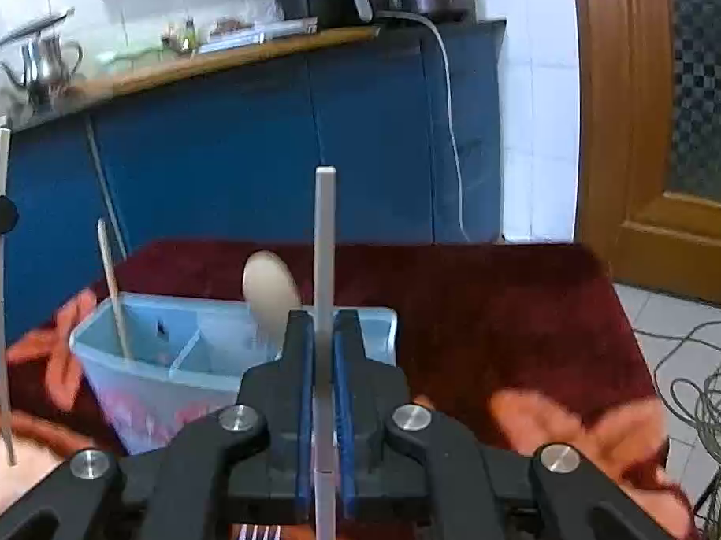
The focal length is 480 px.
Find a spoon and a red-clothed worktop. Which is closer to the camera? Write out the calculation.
Spoon: at (269, 289), depth: about 26.1 cm
Red-clothed worktop: at (514, 308), depth: about 39.7 cm
Comparison: 26.1 < 39.7
Closer: spoon
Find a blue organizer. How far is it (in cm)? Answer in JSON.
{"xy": [190, 349], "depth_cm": 28.7}
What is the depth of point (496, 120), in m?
1.51
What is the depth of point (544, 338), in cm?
35.5
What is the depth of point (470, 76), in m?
1.37
